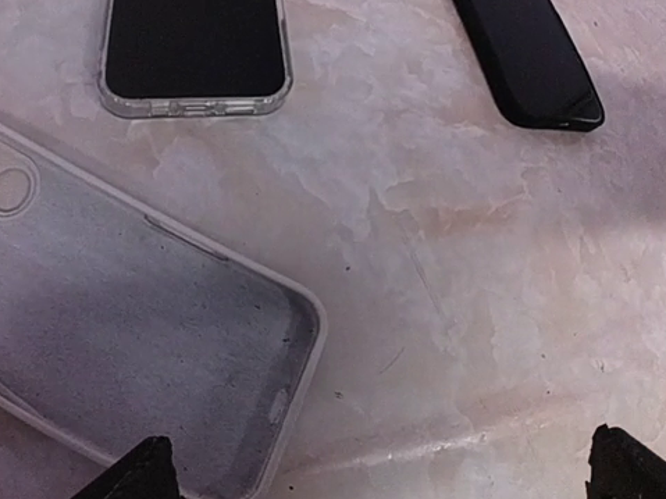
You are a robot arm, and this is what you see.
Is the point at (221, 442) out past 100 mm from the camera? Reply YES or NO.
YES
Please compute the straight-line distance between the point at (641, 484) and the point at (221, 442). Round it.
12 cm or so.
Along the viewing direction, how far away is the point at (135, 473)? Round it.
I'd say 8 cm.
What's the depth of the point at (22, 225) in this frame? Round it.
That's 14 cm.
